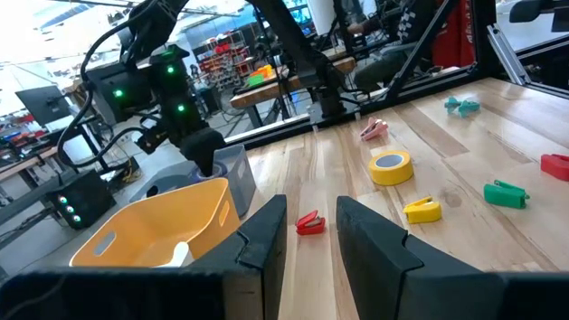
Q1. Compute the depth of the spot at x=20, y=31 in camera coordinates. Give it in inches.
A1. roughly 151.3 inches

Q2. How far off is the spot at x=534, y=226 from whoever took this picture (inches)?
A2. roughly 11.0 inches

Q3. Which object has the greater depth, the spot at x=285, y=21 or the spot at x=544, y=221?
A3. the spot at x=285, y=21

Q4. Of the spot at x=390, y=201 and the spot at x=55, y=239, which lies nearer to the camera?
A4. the spot at x=390, y=201

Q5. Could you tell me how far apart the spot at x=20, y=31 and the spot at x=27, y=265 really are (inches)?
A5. roughly 121.6 inches

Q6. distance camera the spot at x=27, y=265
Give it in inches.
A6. roughly 105.2 inches

